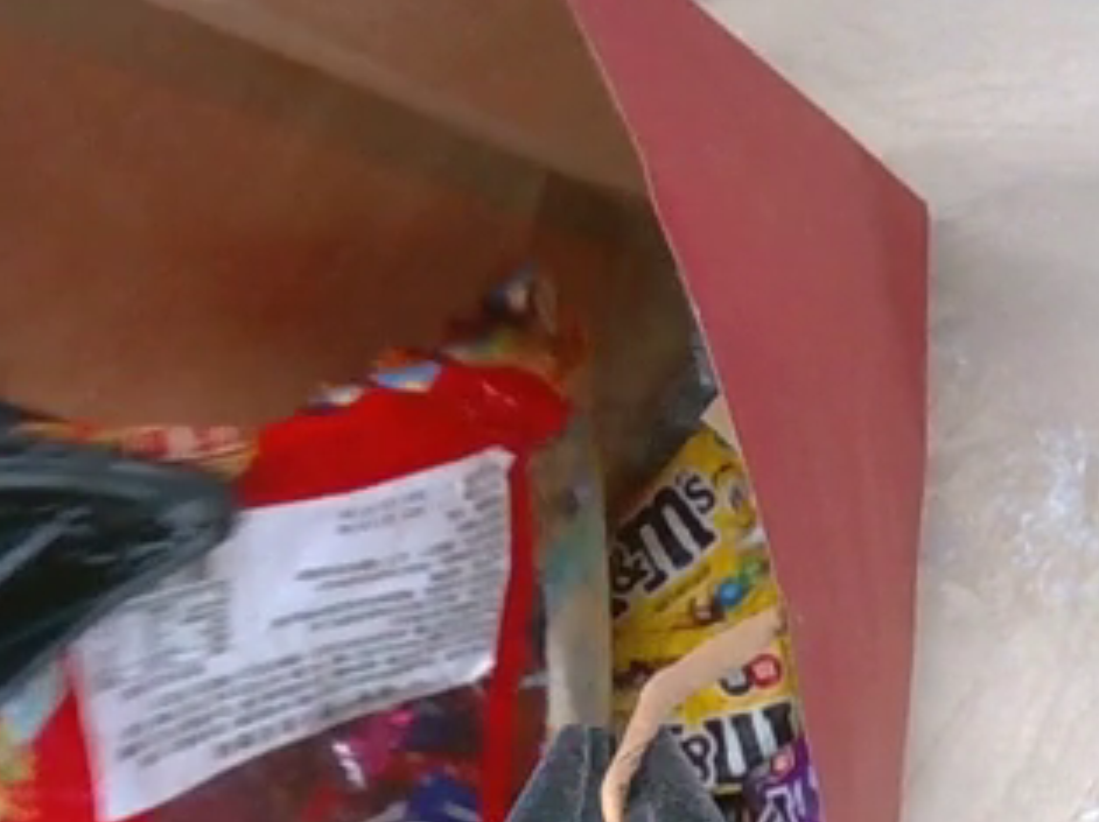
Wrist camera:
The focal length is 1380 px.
**In this photo, with respect to the paper bag seen at 138,190, does the white label appear left or right?**
right

**When the paper bag seen at 138,190 is moved to the red crisp packet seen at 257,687, is the motion up or down in the image?**
down

**Is the white label thinner than 30mm in width? Return a boolean.**
false

**State which way the red crisp packet must move sideways for it to be horizontally centred in the photo.**
right

**If the white label is your reference, is the paper bag seen at 138,190 up or down in this image?**
up

